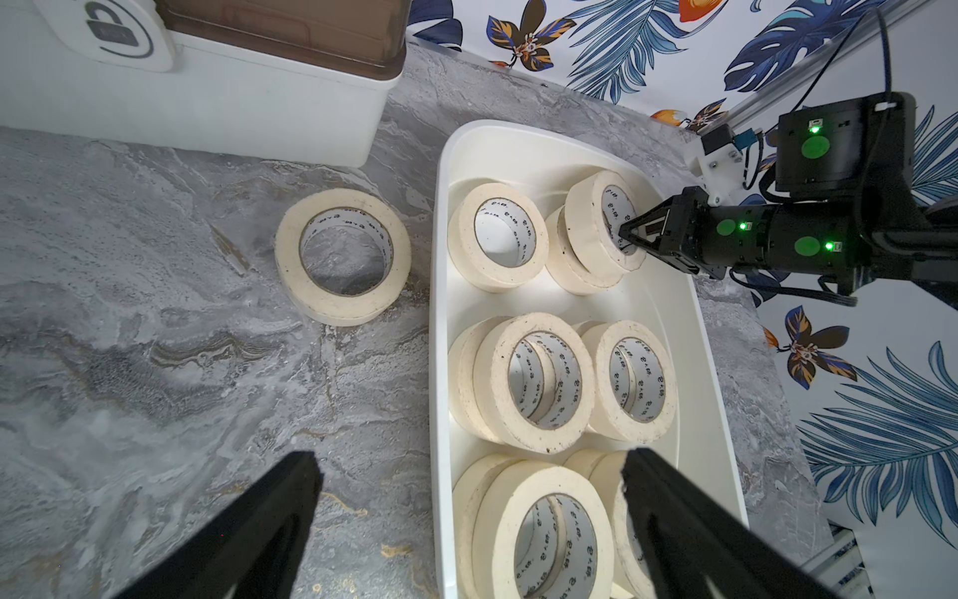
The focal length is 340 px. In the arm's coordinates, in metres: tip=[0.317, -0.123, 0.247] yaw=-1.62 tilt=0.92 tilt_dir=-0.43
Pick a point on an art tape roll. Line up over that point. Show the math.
Art tape roll: pixel (544, 491)
Where the gripper would land: (357, 434)
Error right in the image ≈ 0.142 m
Error up in the image ≈ -0.041 m
Image right, in the arm's axes = (cos(yaw), sin(yaw)) = (cos(-1.62), sin(-1.62)) = (-0.049, -0.999)
Image up, in the arm's axes = (-sin(yaw), cos(yaw)) = (0.999, -0.049)
Move = error right · image right + error up · image up = 0.142 · (-0.049, -0.999) + (-0.041) · (0.999, -0.049) = (-0.048, -0.140) m
Target = tip + move = (0.317, -0.123) + (-0.048, -0.140) = (0.269, -0.263) m
Distance to move = √((-0.048)² + (-0.140)²) = 0.148 m
Lined up already (within 0.02 m)? 0.148 ≥ 0.02, so no
